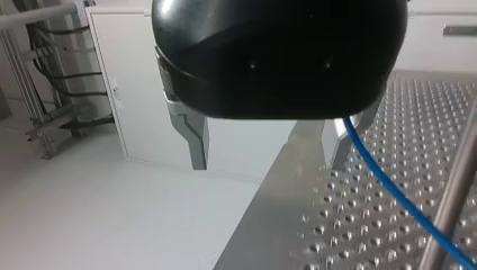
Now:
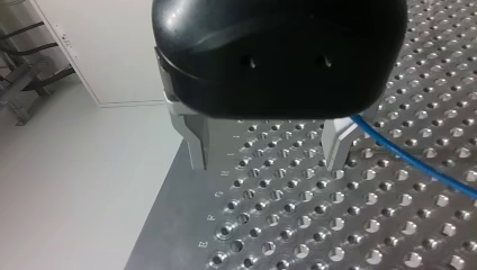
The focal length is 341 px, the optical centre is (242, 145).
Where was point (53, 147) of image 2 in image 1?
[69, 188]
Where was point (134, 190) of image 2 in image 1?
[136, 253]
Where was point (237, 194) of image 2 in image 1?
out of view
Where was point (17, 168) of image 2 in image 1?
[28, 200]
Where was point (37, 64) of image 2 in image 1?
[81, 107]
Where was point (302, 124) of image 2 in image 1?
[375, 240]
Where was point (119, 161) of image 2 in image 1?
[130, 218]
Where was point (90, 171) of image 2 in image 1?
[98, 221]
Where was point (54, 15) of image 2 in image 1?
[114, 69]
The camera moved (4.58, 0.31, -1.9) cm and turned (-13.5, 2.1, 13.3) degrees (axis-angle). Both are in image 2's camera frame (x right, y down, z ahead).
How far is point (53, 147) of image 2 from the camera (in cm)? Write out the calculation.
Same point in image 1: (69, 188)
Lens distortion: small
Corrected for the turn = (69, 188) rotated by (13.5, -2.1, -13.3) degrees = (61, 148)
Shift in x = 61 − 53 = 8 px, too small to triangulate
Estimated depth ≈ 150.0 cm
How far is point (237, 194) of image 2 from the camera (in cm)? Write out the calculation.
Same point in image 1: out of view, so can't triangulate
Estimated depth ≈ 24.5 cm
